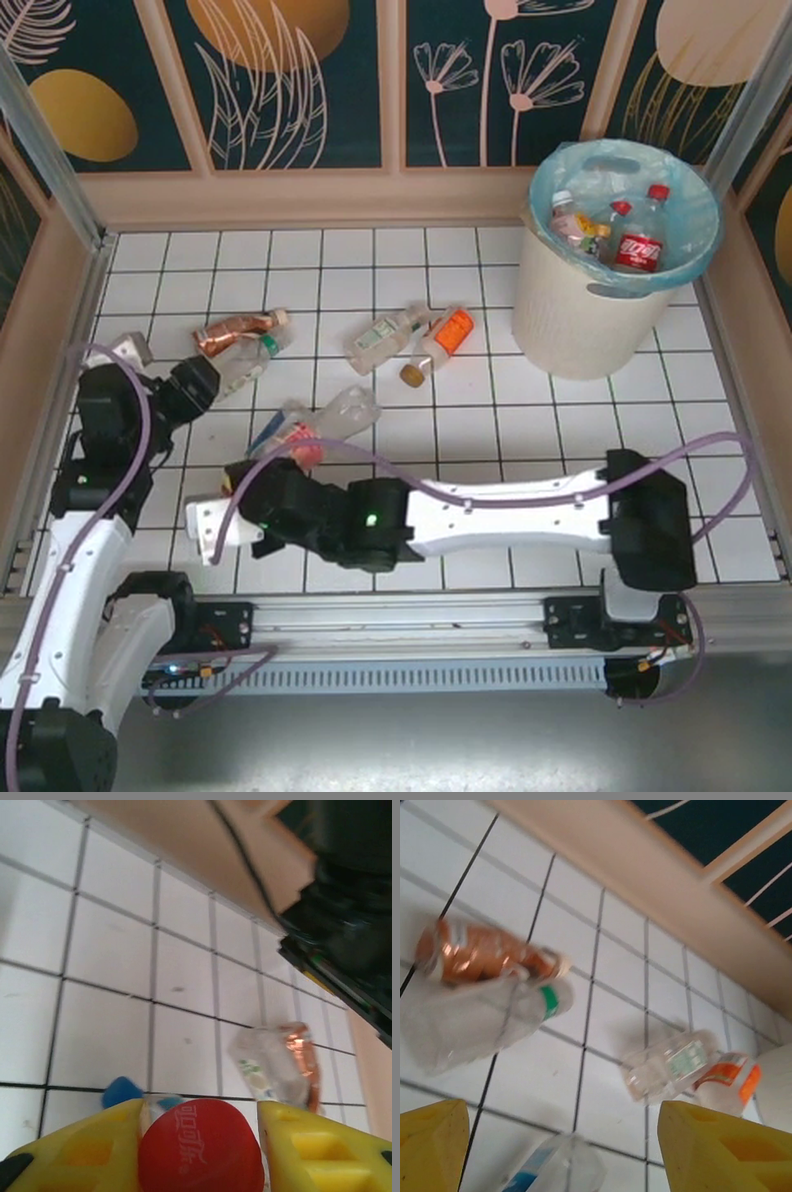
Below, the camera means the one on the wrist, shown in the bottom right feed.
How far do I need to slide sideways to line up with the copper-labelled bottle at (x=483, y=955)?
Left 6.8 cm.

What move in the plane normal to the approach direction makes the tool tip face the blue-labelled bottle at (x=553, y=1169) head-on?
Left 0.6 cm and down 17.3 cm.

How far ahead of the fingertips, in the direction they point, is the copper-labelled bottle at (x=483, y=955)?
19.6 cm.

Along the direction of approach, how far does the blue-labelled bottle at (x=553, y=1169) lie ahead of the tips?
10.6 cm.

